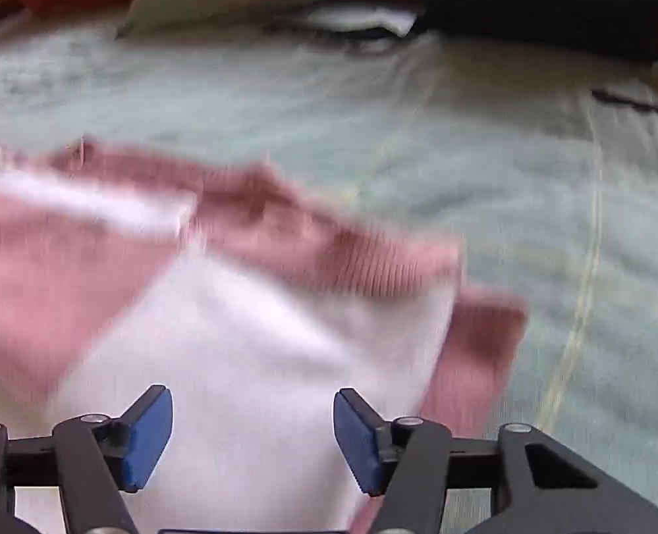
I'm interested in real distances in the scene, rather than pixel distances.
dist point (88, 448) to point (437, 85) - 44.3 centimetres
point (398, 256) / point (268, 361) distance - 7.9 centimetres
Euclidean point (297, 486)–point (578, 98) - 44.3 centimetres
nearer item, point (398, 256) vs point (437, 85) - point (398, 256)
